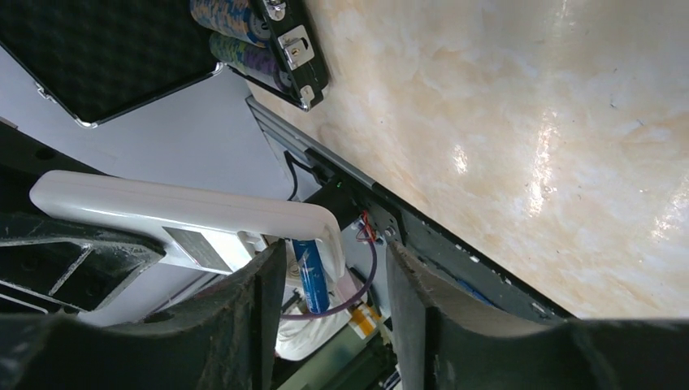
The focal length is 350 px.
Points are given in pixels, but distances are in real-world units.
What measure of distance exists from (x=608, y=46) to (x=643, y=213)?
8.1 centimetres

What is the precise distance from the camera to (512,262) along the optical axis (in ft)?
0.909

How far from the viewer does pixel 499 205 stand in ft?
0.802

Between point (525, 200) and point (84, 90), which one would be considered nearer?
point (525, 200)

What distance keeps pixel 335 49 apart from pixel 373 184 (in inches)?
6.60

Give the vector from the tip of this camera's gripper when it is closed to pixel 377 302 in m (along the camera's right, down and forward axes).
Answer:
(0.082, 0.232, 0.695)

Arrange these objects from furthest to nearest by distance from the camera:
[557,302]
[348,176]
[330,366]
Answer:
[330,366], [348,176], [557,302]

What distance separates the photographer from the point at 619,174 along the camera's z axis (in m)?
0.158

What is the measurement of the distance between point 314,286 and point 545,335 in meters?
0.114

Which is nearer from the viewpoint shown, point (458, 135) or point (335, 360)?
point (458, 135)

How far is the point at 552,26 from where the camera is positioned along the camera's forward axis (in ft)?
0.463

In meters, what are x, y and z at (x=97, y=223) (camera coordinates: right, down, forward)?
(-0.105, 0.011, 0.147)

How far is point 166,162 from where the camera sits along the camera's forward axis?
2.037ft

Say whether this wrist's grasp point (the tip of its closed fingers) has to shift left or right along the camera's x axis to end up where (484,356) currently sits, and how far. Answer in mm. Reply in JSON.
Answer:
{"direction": "right", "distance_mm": 23}

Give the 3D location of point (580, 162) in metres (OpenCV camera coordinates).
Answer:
(0.115, -0.017, 0.170)

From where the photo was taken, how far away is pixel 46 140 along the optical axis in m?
0.498

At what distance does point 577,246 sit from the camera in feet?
0.683

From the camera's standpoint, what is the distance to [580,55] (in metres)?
0.139

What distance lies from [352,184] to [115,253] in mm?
311

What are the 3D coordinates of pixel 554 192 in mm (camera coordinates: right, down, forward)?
(118, -3, 196)

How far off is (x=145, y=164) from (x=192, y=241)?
0.542 m

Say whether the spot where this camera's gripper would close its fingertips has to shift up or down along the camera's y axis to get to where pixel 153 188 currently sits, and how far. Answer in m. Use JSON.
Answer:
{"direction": "up", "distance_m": 0.024}

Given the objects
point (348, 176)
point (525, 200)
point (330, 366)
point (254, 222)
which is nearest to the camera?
point (254, 222)

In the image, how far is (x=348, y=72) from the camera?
0.295 m

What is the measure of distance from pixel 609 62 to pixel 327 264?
0.134 meters

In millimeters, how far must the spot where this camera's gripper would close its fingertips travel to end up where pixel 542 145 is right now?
122
